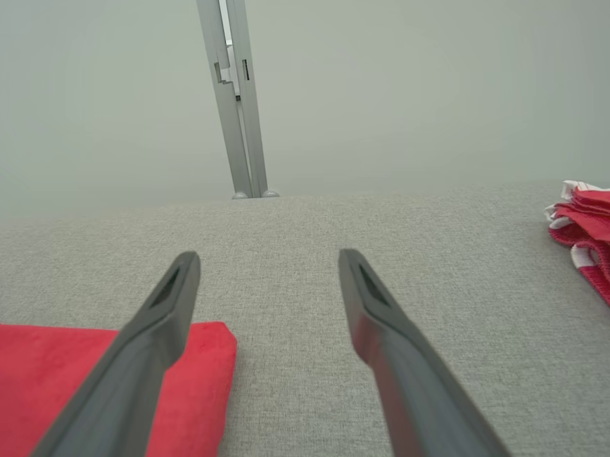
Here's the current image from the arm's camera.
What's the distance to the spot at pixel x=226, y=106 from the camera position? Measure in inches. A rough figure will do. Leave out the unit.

26

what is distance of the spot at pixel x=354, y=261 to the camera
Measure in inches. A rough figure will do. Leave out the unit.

4

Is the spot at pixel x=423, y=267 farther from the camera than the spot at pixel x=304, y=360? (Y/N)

Y

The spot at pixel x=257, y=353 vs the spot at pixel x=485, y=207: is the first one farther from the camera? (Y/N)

N

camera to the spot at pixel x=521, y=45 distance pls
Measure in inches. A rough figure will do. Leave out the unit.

24

